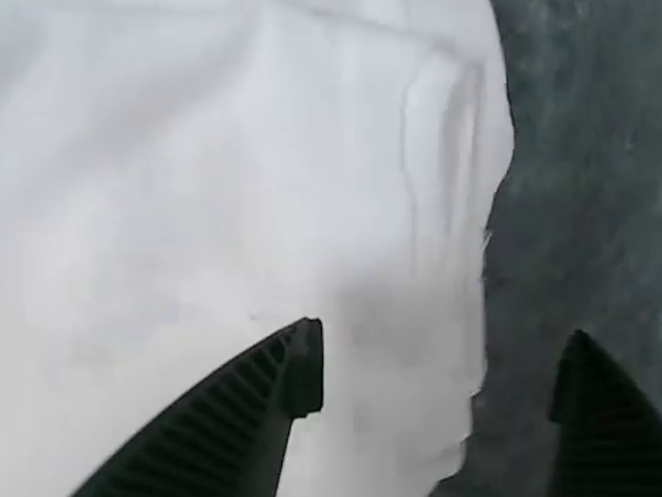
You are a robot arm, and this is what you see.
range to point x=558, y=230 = 0.18 meters
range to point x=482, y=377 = 0.18 meters
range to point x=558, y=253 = 0.18 meters
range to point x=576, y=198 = 0.18 meters
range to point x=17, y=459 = 0.15 meters
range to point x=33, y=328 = 0.14 meters
